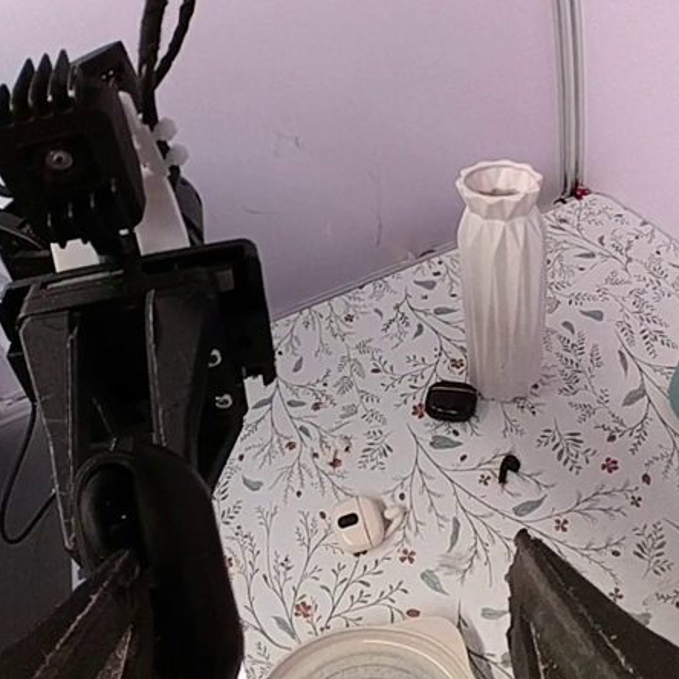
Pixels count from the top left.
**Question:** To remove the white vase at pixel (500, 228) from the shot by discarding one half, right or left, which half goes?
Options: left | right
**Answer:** right

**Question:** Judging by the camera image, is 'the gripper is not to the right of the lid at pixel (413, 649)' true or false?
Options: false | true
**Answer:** true

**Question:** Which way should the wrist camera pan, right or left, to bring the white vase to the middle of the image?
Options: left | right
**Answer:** right

